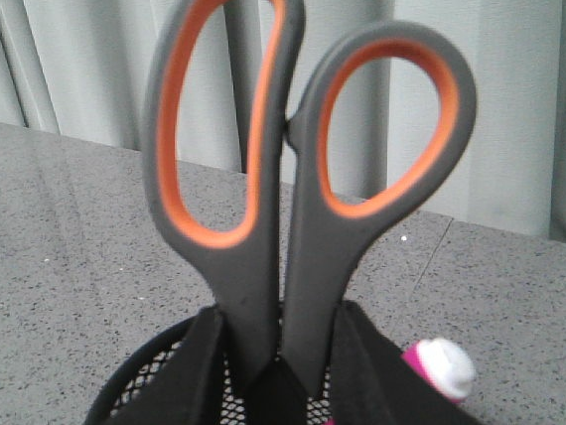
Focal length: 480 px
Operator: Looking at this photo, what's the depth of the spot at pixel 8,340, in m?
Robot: 0.283 m
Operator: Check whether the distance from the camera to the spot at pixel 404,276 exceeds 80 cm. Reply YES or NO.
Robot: NO
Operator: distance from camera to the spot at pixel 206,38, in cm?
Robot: 45.6 cm
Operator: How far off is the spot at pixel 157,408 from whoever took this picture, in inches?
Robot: 2.9 in
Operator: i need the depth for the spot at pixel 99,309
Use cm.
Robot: 30.7 cm
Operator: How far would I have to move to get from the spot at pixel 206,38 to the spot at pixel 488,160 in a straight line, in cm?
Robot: 27.2 cm
